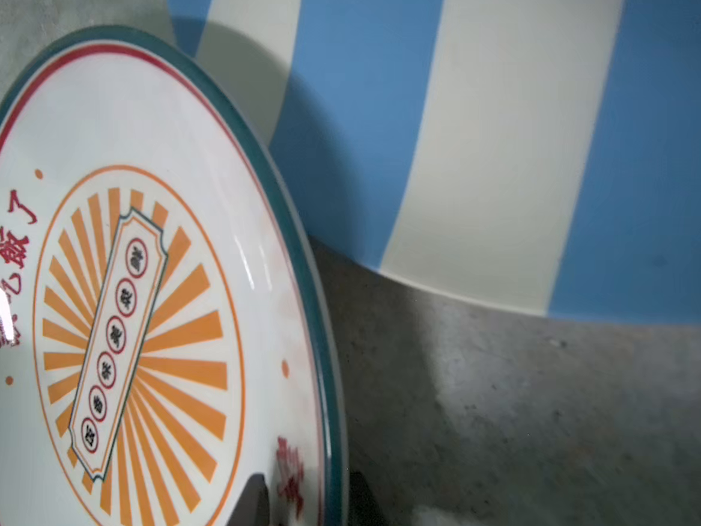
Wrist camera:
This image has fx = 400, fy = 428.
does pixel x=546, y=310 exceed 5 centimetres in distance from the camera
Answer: Yep.
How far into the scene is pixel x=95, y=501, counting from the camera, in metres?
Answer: 0.142 metres.
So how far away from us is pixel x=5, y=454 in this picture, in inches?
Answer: 6.3 inches.
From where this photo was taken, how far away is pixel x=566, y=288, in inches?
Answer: 2.6 inches.
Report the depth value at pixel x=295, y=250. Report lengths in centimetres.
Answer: 7.4 centimetres.
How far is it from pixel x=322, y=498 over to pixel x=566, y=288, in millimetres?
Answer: 53 millimetres.
